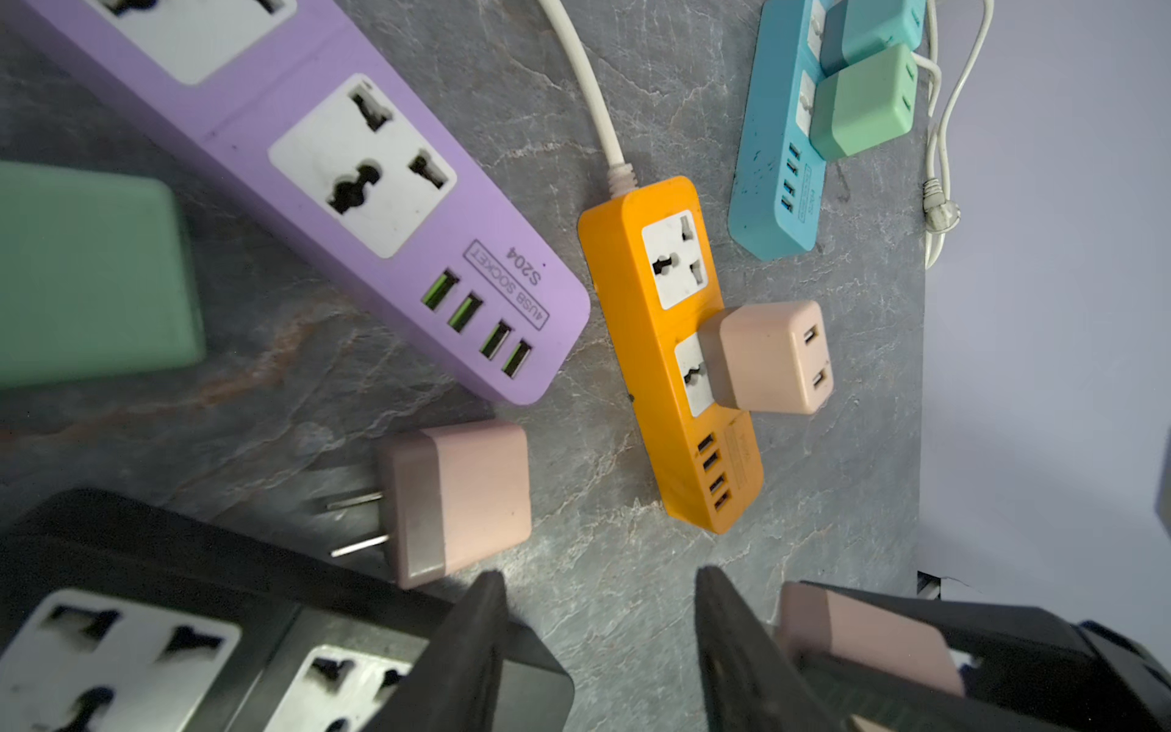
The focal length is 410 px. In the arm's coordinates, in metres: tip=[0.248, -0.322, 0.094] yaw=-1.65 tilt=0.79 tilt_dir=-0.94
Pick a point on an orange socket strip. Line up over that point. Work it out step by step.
Orange socket strip: pixel (705, 453)
Spot straight below the gripper: (488, 526)
Offset right in the picture ≈ 0.105 m
Offset up in the picture ≈ 0.011 m
Picture right, in the arm's axes = (cos(yaw), sin(yaw)) = (cos(-1.65), sin(-1.65)) = (-0.079, -0.997)
Picture up, in the arm's axes = (-sin(yaw), cos(yaw)) = (0.997, -0.079)
Move = offset right × picture right + offset up × picture up = 0.105 × (-0.079, -0.997) + 0.011 × (0.997, -0.079) = (0.003, -0.106) m
Goal = tip + move = (0.248, -0.322) + (0.003, -0.106) = (0.251, -0.428) m
Length of the move = √(0.003² + (-0.106)²) = 0.106 m
Lined up already (within 0.02 m)? 0.106 ≥ 0.02, so no
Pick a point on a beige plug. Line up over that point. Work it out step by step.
Beige plug: pixel (766, 352)
Spot straight below the gripper: (488, 526)
Offset right in the picture ≈ 0.100 m
Offset up in the picture ≈ 0.055 m
Picture right, in the arm's axes = (cos(yaw), sin(yaw)) = (cos(-1.65), sin(-1.65)) = (-0.079, -0.997)
Picture up, in the arm's axes = (-sin(yaw), cos(yaw)) = (0.997, -0.079)
Move = offset right × picture right + offset up × picture up = 0.100 × (-0.079, -0.997) + 0.055 × (0.997, -0.079) = (0.047, -0.104) m
Goal = tip + move = (0.248, -0.322) + (0.047, -0.104) = (0.295, -0.426) m
Length of the move = √(0.047² + (-0.104)²) = 0.114 m
Lined up already (within 0.02 m)? 0.114 ≥ 0.02, so no
